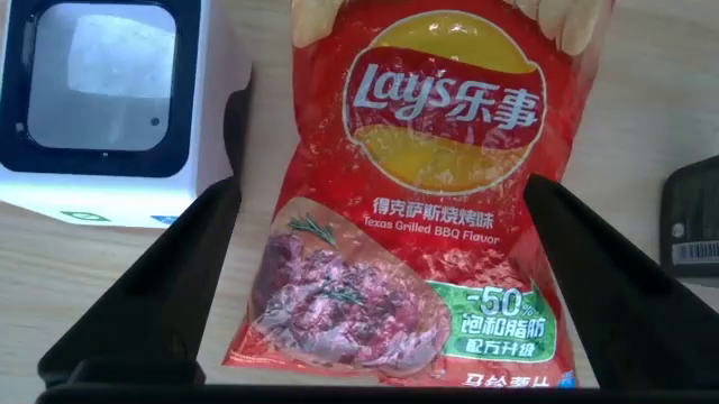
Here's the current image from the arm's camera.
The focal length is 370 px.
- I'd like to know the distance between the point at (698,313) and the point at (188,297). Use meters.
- 0.106 m.
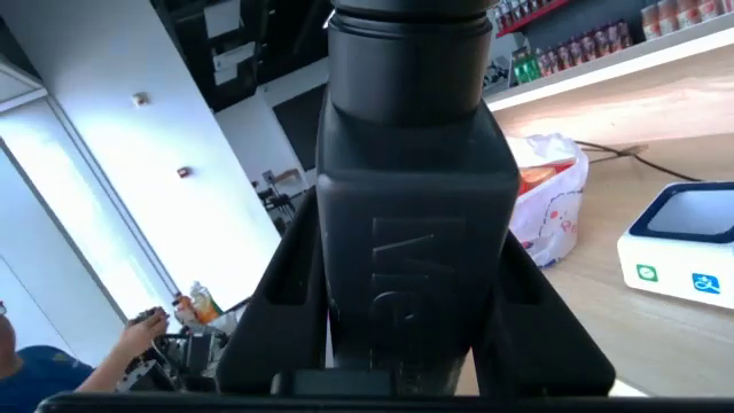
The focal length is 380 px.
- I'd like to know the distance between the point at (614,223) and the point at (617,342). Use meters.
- 0.229 m.
